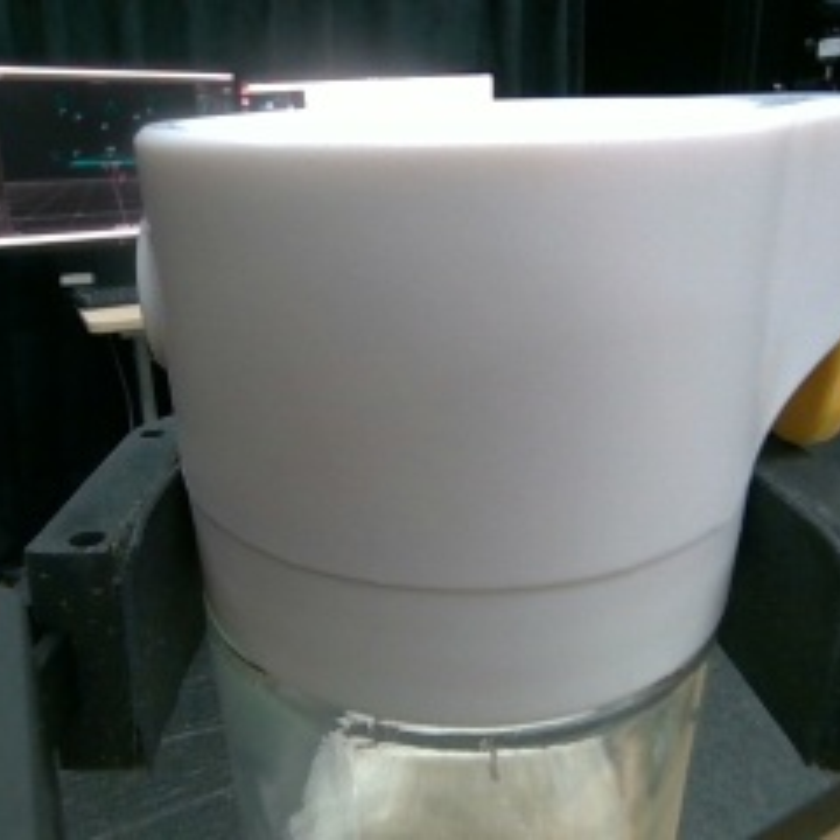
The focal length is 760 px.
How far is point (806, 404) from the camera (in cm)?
7.2
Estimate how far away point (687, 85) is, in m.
1.487
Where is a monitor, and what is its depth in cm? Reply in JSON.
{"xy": [43, 120], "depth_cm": 154.2}
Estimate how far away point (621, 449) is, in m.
0.052
